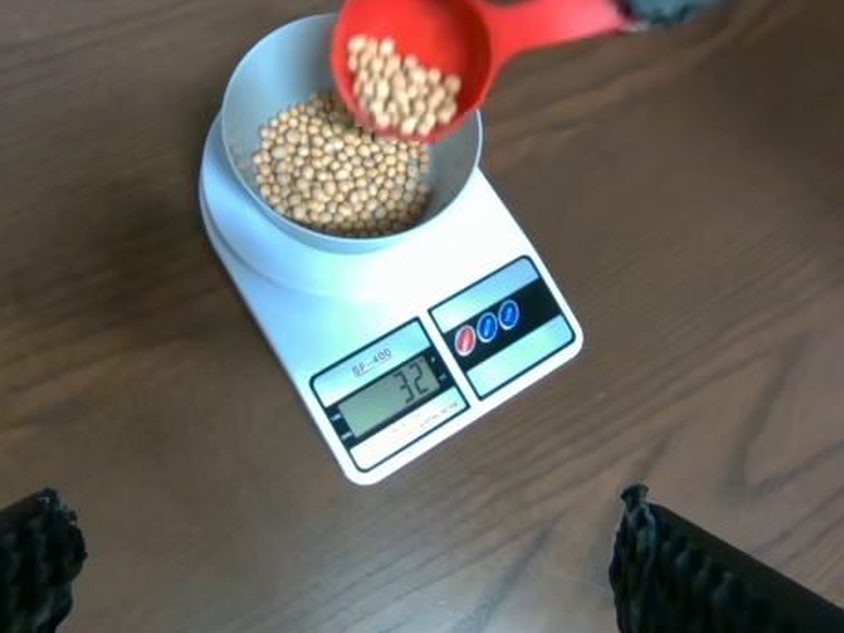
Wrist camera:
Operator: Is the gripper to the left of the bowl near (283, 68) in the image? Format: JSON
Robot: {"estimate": false}
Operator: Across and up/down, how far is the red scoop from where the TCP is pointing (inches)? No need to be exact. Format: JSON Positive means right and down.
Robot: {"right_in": 2, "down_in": -3}
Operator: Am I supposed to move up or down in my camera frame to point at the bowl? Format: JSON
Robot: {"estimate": "up"}
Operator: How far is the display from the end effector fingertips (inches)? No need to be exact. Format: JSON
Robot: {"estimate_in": 9}
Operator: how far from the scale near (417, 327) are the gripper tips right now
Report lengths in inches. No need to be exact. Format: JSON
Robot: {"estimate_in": 9}
